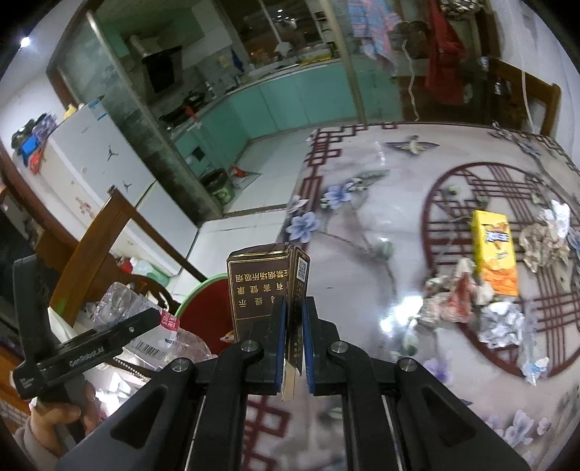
distance from camera to the point at <361, 327> - 24.7 cm.
depth reading for the point at <332, 92> - 196.3 cm.
camera range to the point at <120, 179> - 110.6 cm.
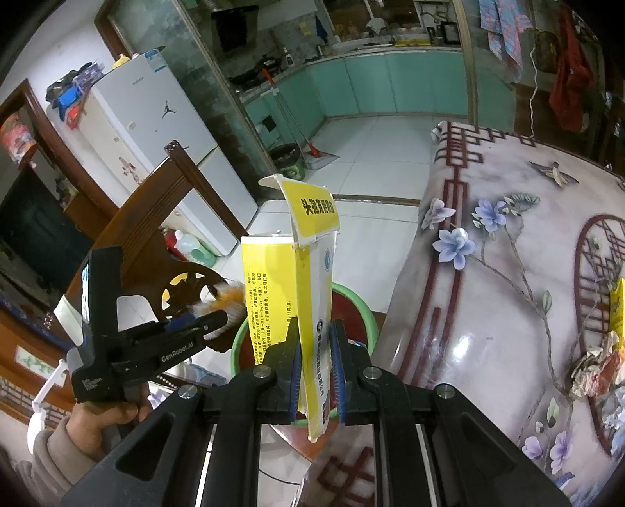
distance from camera to the point at <132, 174> - 106.3 cm.
depth reading for the point at <387, 382> - 7.1 cm.
camera range to the point at <442, 286> - 25.2 cm.
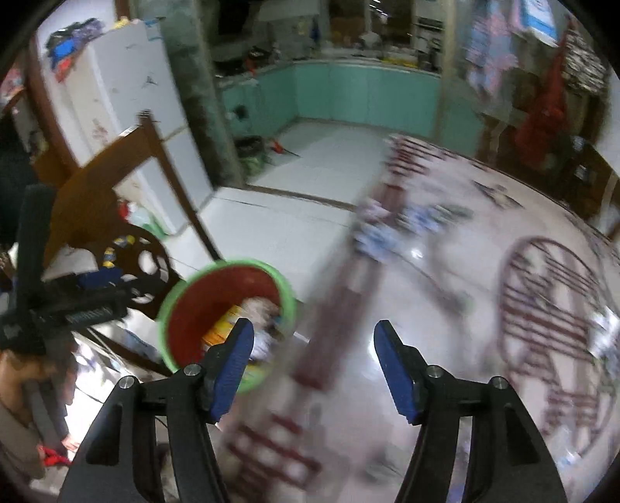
distance from camera to the point at <414, 264> - 29.7 cm.
depth reading for the point at <233, 75> - 155.2 cm.
camera range to the point at <203, 238> - 52.1 cm.
